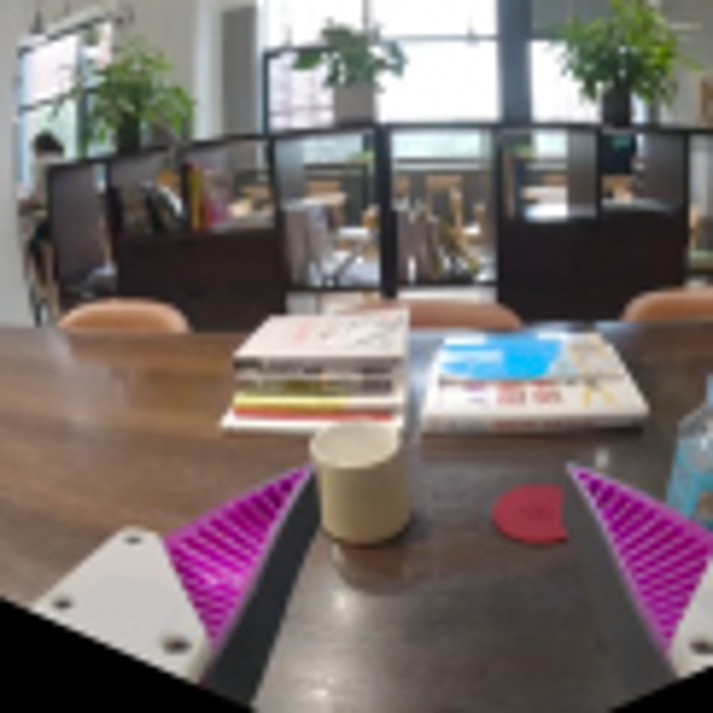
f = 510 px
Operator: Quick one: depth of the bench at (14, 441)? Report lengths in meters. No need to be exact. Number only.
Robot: 0.63
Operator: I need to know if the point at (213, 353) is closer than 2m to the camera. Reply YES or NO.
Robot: YES
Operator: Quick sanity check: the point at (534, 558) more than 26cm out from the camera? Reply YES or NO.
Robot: YES
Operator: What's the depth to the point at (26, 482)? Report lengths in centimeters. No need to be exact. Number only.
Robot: 53
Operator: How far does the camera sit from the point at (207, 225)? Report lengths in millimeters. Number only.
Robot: 1851
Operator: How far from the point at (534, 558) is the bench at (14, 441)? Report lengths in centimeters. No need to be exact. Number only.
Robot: 70
